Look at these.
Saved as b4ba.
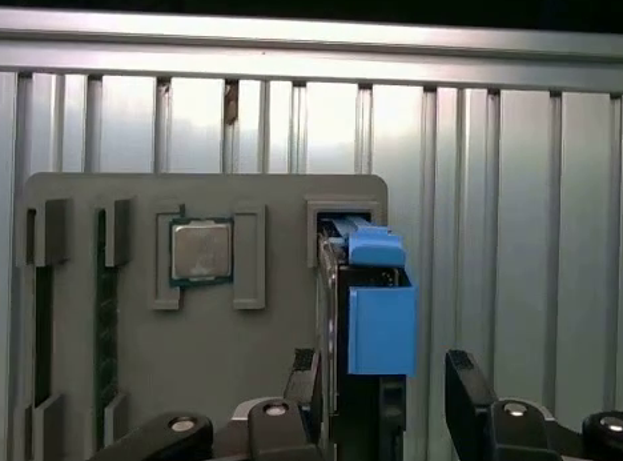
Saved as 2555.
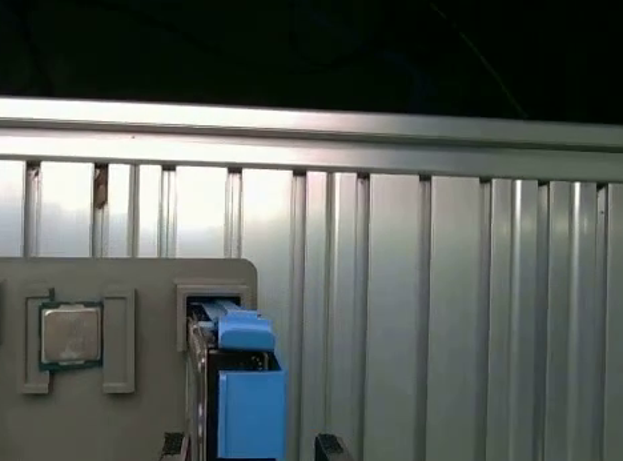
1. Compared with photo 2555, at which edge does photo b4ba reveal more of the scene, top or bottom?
bottom
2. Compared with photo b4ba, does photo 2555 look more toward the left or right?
right
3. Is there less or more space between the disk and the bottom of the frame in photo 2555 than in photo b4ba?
less
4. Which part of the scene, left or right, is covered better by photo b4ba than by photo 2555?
left
